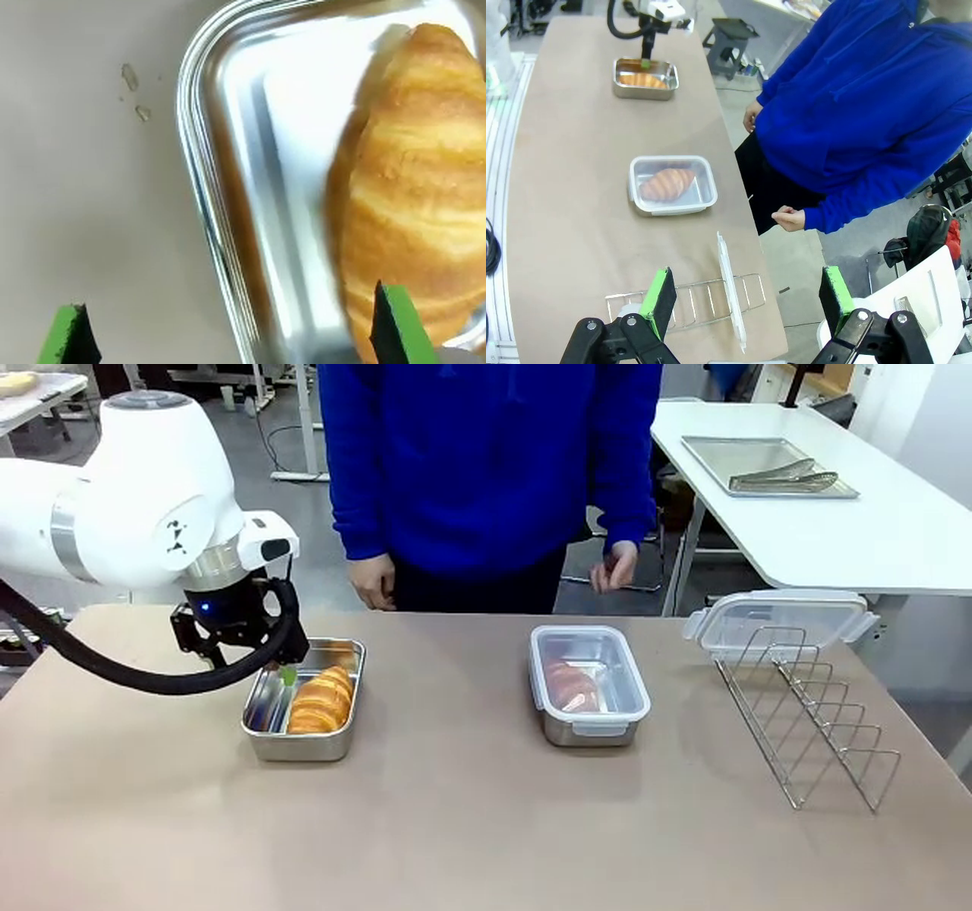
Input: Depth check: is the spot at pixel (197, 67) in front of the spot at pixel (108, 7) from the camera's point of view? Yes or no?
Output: Yes.
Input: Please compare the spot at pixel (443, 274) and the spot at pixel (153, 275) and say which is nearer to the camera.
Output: spot at pixel (443, 274)
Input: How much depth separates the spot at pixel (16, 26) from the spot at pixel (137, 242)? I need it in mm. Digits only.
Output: 30
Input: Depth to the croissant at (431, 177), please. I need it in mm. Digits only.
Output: 162
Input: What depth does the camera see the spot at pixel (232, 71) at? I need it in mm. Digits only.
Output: 182
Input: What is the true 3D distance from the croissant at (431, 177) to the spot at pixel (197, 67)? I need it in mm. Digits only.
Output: 85
